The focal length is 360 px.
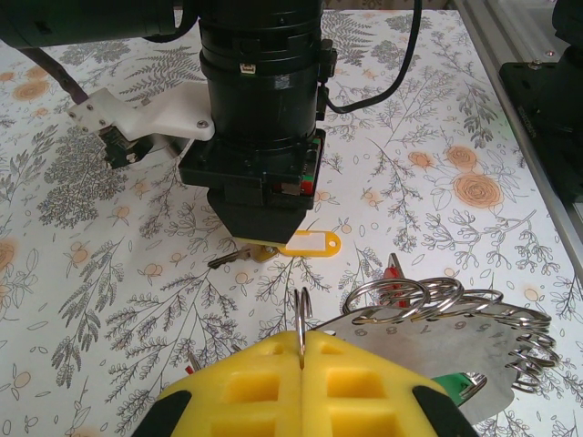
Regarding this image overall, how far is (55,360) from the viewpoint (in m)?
0.226

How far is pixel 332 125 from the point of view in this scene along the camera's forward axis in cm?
35.9

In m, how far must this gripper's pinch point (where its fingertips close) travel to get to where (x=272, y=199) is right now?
0.099

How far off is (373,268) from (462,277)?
0.208 feet

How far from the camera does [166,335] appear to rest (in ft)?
0.769

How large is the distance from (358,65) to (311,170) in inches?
11.93

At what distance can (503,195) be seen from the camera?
0.297 meters

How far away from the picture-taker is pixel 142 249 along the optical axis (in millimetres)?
276

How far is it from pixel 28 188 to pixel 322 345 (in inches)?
13.74

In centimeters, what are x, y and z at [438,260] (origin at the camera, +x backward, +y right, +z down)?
(-26.2, 10.6, 3.1)

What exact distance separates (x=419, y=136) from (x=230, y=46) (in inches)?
9.82

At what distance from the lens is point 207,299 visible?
0.249 m

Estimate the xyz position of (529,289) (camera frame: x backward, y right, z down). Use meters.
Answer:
(-0.245, 0.164, 0.049)

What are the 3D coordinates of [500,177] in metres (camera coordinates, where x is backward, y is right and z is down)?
(-0.309, 0.181, -0.036)

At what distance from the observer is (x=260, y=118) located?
16.5 centimetres

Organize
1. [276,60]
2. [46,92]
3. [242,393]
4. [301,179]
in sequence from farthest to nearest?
1. [46,92]
2. [301,179]
3. [276,60]
4. [242,393]

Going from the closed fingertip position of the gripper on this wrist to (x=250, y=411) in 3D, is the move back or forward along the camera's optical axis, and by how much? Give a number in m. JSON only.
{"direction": "back", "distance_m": 0.035}

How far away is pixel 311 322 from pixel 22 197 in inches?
11.04

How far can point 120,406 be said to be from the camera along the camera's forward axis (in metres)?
0.209

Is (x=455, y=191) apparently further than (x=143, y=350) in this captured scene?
Yes

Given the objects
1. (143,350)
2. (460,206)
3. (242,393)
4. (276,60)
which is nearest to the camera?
(242,393)

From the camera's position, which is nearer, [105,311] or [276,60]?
[276,60]

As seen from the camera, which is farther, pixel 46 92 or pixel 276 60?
pixel 46 92

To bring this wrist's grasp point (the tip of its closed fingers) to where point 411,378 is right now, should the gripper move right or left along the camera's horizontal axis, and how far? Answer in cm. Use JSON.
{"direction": "right", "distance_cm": 2.0}

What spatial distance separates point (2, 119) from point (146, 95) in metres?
0.154

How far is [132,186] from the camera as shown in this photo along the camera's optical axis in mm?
317

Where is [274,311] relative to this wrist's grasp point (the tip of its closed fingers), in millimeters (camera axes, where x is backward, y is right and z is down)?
(-148, -15, 29)
